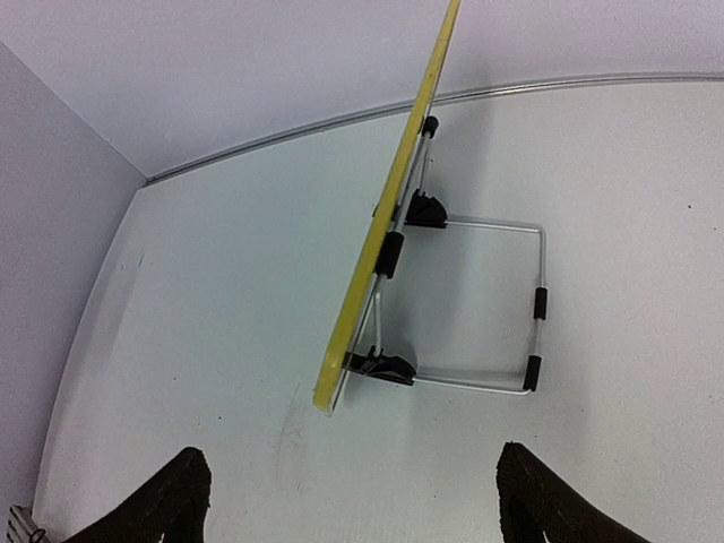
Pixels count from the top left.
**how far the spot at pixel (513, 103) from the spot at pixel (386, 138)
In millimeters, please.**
167 millimeters.

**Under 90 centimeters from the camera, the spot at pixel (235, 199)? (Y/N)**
Y.

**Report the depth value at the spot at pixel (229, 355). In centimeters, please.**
41.3 centimeters.

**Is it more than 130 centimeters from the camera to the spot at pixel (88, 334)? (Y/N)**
N.

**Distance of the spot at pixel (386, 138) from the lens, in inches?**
18.8 inches.

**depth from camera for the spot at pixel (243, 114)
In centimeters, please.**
59.8 centimeters.

